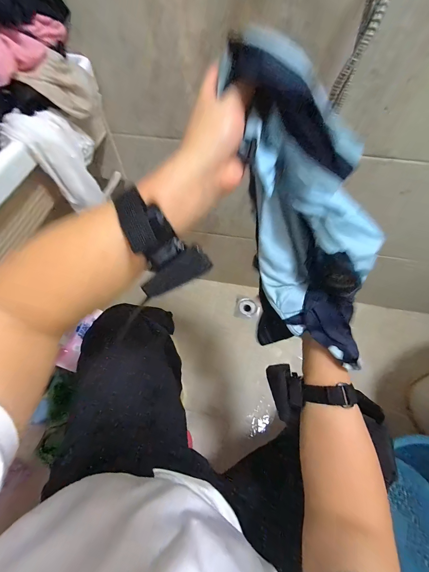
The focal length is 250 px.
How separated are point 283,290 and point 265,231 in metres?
0.08

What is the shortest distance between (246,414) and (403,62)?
0.93 m

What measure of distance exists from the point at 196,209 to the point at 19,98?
32.6 centimetres

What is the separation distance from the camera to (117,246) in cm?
21.3

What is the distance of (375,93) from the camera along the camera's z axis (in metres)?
0.44

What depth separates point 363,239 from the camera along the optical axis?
28.3cm

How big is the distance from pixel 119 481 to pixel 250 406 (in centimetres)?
66.8

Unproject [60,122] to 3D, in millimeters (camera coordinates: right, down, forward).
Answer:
(-234, -249, 380)

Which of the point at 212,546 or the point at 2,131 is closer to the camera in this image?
the point at 212,546

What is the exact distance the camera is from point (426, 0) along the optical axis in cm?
35.0

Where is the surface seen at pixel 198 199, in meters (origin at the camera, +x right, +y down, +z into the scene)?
(-0.014, -0.080, 0.230)

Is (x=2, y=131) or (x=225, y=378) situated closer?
(x=2, y=131)

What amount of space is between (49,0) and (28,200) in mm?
308

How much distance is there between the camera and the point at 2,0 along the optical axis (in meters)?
0.33

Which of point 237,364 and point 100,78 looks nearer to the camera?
point 100,78

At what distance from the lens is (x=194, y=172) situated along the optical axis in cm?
21.9

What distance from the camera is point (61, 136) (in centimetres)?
37.7

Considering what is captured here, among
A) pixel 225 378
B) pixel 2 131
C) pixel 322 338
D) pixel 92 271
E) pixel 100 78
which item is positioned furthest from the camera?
pixel 225 378

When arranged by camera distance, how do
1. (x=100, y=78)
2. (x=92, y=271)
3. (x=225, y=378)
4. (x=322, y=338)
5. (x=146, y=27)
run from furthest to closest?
(x=225, y=378), (x=100, y=78), (x=146, y=27), (x=322, y=338), (x=92, y=271)

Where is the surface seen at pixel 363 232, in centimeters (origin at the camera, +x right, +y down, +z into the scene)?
(17.1, -6.1, 28.6)

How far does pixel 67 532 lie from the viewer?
18.2 cm

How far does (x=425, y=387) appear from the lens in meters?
0.74

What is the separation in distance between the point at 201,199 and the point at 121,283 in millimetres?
107
